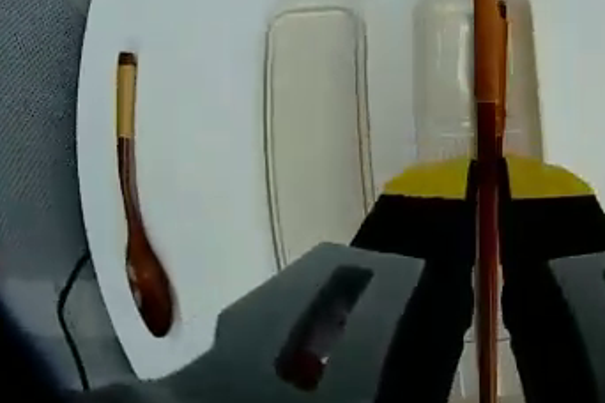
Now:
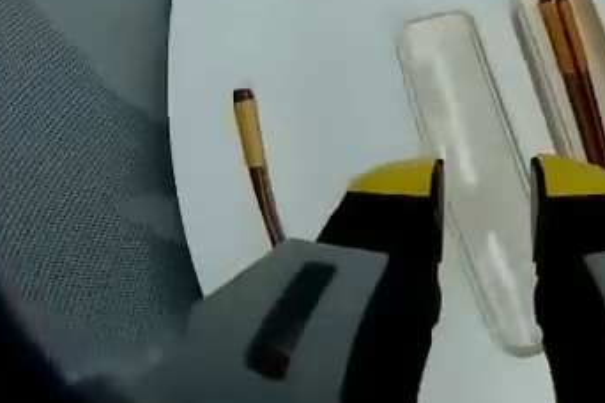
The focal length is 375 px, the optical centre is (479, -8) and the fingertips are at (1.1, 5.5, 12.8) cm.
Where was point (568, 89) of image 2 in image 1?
[480, 121]
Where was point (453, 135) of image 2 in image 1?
[301, 144]
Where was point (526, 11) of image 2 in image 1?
[441, 21]
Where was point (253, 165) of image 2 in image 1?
[122, 135]
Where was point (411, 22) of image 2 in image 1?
[289, 12]
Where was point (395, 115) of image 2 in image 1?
[247, 114]
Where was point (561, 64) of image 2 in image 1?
[480, 91]
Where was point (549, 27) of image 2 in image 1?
[479, 44]
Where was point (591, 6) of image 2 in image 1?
[529, 29]
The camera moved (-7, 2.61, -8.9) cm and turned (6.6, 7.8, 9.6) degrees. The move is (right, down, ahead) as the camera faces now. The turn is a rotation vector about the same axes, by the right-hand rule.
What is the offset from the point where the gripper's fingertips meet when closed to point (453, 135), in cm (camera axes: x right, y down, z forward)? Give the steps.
In image 1: (301, 144)
Lens distortion: too large to triangulate
Estimated depth: about 21.7 cm
Right of the camera: about -1.6 cm
Down from the camera: about 8.7 cm
From the fingertips = (right, down, depth) - fingertips = (-1.6, 8.7, 21.7) - (1.1, 5.5, 12.8) = (-2.7, 3.2, 8.9) cm
If I closed now, would that point be between the fingertips? no
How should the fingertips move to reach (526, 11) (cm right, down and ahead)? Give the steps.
In image 1: (441, 21)
Lens distortion: small
With the camera's turn undone = (441, 21) rotated by (-6.6, -7.8, -9.6) degrees = (397, 77)
Disparity in x = 397 - 526 = -129 px
Pixels from centre = 397 - 479 = -82 px
Depth = (focal length * move right - pixels from centre * move ahead) / disparity = (375 * (-7) - (-82) * (-8.9)) / (-129) = (-2625 - 729.8) / (-129) = -3354.8 / (-129) = 26.0 cm
Right of the camera = (x - centre x) * depth / focal length = (526 - 479) * 26.0 / 375 = 3.3 cm
Down from the camera = (y - centre y) * depth / focal length = (11 - (-8)) * 26.0 / 375 = 1.3 cm
From the fingertips = (right, down, depth) - fingertips = (3.3, 1.3, 26.0) - (1.1, 5.5, 12.8) = (2.2, -4.2, 13.2) cm
If I closed now, would that point be between the fingertips? no
